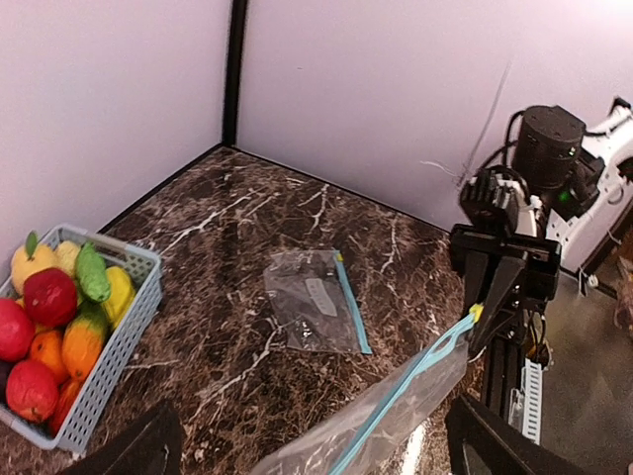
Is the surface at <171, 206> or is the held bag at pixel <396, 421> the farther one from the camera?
The surface at <171, 206>
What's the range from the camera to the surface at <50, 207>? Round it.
45 cm
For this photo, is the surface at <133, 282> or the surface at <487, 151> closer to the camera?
The surface at <133, 282>
